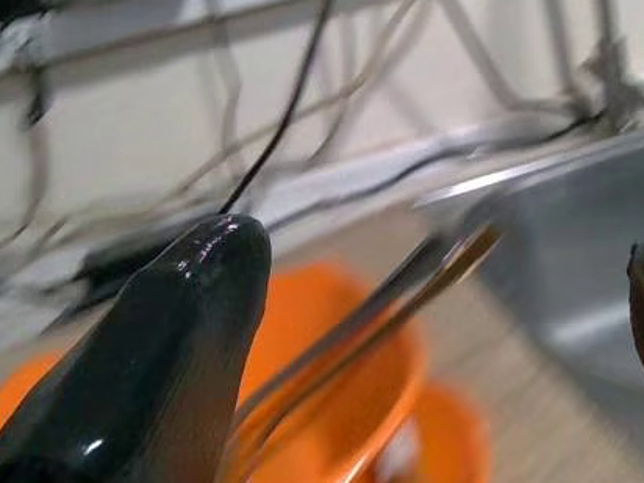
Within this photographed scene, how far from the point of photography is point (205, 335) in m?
0.08

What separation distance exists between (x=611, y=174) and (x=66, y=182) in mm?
501

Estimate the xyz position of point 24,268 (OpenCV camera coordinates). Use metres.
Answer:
(-0.266, 0.023, 0.609)

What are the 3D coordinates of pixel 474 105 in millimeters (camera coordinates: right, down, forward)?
(156, -139, 634)

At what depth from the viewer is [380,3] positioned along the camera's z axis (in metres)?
0.59

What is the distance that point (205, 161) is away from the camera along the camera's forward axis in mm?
610

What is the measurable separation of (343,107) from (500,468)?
437 millimetres

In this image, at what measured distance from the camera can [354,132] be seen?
0.63m

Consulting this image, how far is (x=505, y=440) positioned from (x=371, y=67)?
0.43 meters

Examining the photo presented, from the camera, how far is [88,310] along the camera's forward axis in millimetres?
535

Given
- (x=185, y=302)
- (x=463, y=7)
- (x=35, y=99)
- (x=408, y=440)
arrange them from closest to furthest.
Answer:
(x=185, y=302)
(x=408, y=440)
(x=35, y=99)
(x=463, y=7)

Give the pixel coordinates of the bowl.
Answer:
(335,447)

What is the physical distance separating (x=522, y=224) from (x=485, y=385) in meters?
0.30

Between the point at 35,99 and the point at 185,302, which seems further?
the point at 35,99

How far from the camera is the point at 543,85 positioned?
63.5 cm

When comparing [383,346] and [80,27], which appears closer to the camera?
[383,346]

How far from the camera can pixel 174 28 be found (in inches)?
22.12

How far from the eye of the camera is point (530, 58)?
0.62 m
